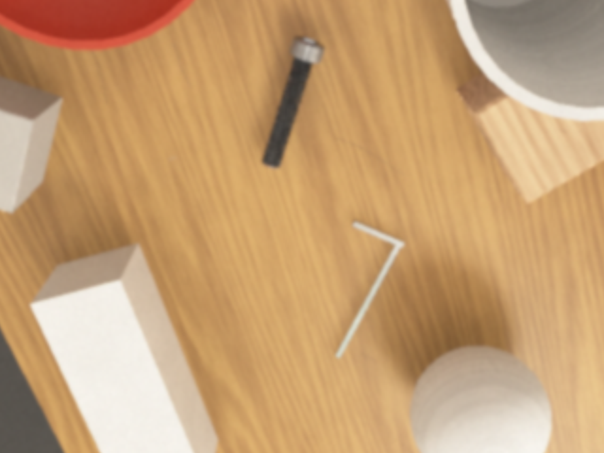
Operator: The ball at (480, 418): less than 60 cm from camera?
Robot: Yes.
